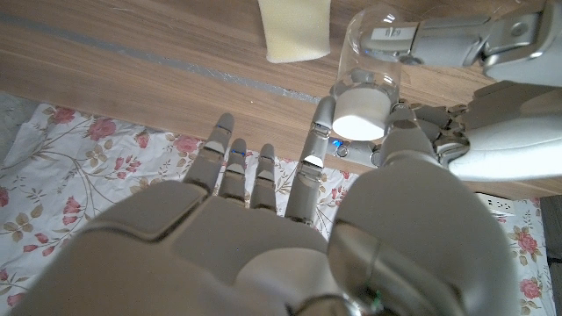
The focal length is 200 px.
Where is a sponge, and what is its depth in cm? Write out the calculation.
Location: (295, 18)
Opposite edges: (264, 31), (328, 31)
Size in the image = 328 - 264 = 64 px
Physical size ≈ 7.1 cm
Distance from the camera = focal length × physical size / size in the image = 200 × 7.1 / 64 = 22.2 cm
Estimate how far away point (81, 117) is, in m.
0.50
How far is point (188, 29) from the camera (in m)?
0.25
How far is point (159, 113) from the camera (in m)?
0.45
